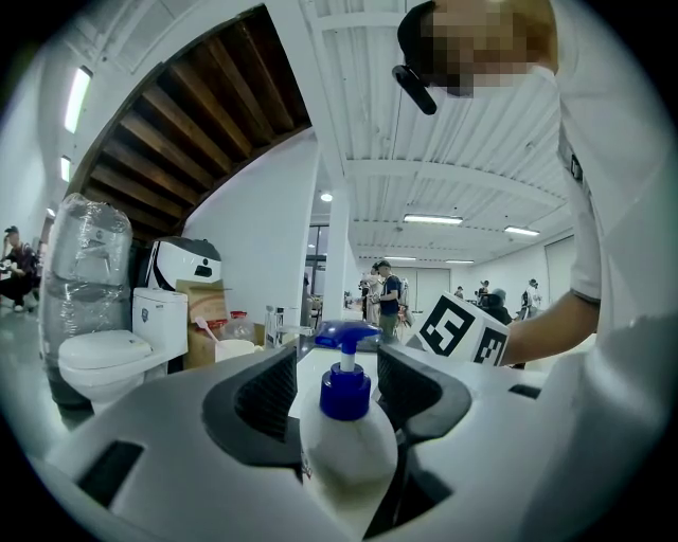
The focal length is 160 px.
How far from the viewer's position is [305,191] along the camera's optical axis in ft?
4.423

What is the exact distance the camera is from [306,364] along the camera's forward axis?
1.576 ft

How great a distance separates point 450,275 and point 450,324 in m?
5.974

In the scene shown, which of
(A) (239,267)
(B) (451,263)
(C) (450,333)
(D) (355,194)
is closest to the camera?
(C) (450,333)

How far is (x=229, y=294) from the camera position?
125.0 cm

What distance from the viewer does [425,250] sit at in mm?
4486

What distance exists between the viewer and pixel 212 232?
4.640ft

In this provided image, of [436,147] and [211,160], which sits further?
[436,147]

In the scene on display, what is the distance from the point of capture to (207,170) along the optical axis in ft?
4.074

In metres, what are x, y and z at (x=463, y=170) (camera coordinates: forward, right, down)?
(1.722, 1.768, -1.422)

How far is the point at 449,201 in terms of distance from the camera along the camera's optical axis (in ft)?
8.455

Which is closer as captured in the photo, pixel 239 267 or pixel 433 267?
pixel 239 267

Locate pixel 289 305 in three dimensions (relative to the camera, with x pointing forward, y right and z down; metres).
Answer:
(1.187, -0.381, 0.270)

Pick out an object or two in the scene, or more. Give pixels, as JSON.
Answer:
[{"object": "blue pump", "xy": [349, 450]}]

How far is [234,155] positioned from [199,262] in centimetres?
117.6

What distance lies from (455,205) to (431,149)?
156.7 cm

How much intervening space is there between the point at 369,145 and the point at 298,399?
237.4 centimetres

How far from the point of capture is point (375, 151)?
1787 mm
